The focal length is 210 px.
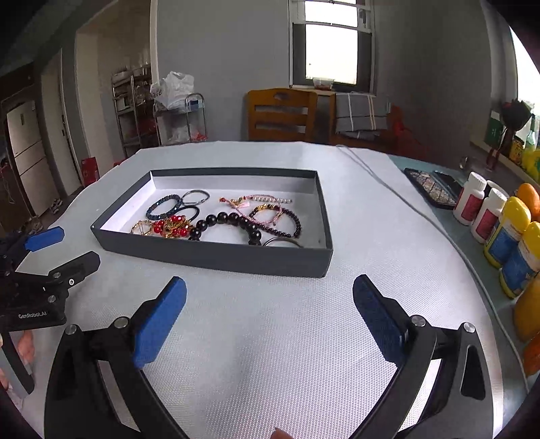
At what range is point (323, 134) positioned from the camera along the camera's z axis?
1.082 metres

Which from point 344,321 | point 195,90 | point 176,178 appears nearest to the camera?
point 344,321

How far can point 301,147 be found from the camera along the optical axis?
1.699 feet

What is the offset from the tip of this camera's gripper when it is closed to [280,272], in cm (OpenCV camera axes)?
(1.2, 1.2, 6.8)

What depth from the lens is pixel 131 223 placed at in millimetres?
270

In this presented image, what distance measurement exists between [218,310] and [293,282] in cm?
7.7

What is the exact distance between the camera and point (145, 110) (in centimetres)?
186.7

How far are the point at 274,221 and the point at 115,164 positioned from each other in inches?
99.25

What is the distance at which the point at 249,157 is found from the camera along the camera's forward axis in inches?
18.10

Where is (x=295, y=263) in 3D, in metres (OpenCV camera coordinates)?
(0.026, 0.039, 0.186)

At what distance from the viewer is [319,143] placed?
1.119 metres

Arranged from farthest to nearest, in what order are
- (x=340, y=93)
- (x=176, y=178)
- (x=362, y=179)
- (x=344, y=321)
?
(x=340, y=93) > (x=362, y=179) > (x=176, y=178) > (x=344, y=321)

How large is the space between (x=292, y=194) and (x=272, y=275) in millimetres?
156

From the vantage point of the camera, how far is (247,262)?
7.56 inches

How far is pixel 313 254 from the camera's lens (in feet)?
0.577

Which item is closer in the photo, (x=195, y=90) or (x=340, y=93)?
(x=340, y=93)

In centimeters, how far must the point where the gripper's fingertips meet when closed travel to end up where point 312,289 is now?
7.7

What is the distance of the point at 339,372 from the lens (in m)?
0.122

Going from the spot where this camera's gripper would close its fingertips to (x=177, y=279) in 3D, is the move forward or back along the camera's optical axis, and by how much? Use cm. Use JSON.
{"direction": "back", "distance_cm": 2.7}

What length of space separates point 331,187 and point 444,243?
0.216 m

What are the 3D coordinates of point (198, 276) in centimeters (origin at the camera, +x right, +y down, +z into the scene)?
(-7.1, 5.6, 20.1)

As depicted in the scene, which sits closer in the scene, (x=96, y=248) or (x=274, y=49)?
(x=96, y=248)

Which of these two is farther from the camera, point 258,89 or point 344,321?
point 258,89

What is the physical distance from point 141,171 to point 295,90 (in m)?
0.943

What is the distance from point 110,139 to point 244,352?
268.0 cm

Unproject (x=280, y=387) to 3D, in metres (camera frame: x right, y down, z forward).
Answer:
(0.010, 0.121, 0.116)

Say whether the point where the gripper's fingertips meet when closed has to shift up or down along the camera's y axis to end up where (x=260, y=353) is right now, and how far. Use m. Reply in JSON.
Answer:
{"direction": "down", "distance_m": 0.067}
